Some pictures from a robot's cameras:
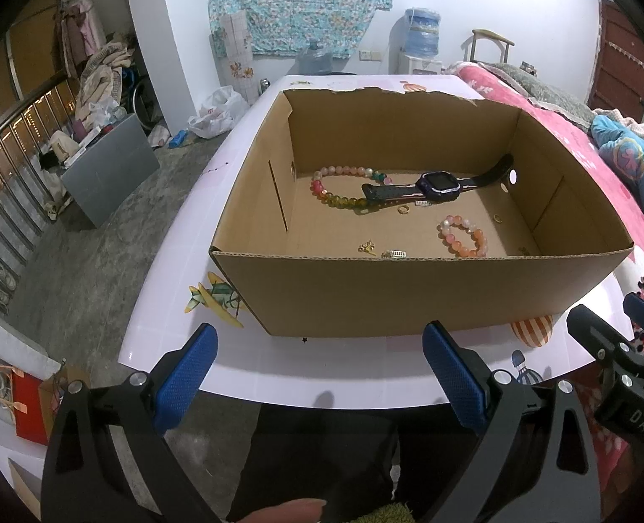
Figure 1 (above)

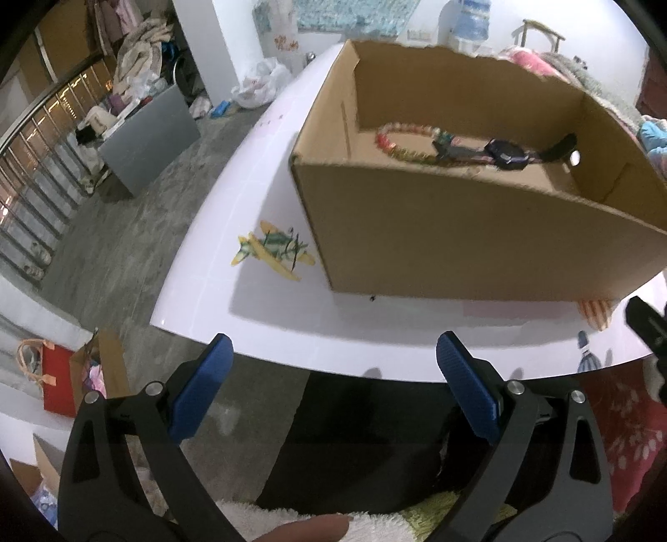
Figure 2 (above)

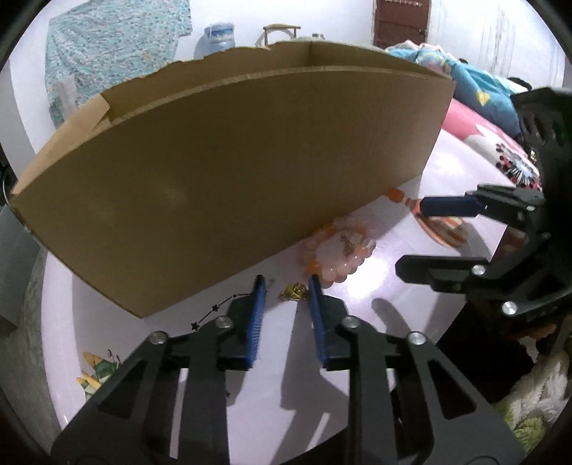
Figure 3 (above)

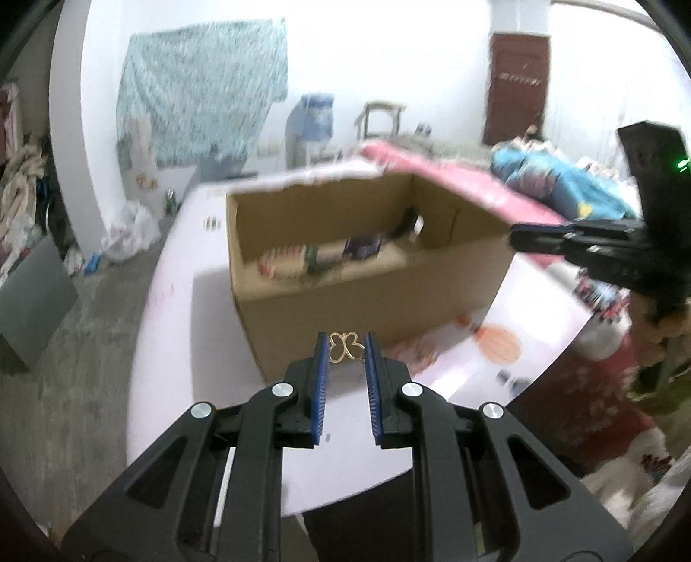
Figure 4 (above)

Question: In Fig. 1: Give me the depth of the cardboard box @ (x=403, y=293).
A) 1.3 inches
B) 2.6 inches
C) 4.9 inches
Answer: C) 4.9 inches

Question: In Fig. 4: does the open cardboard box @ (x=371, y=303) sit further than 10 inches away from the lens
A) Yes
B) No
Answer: B) No

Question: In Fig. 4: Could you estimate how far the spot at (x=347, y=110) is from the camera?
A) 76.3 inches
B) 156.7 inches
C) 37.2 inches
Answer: A) 76.3 inches

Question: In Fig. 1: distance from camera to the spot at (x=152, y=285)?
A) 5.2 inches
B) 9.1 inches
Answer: B) 9.1 inches

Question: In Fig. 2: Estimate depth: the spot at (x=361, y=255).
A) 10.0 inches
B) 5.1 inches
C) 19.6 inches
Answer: B) 5.1 inches

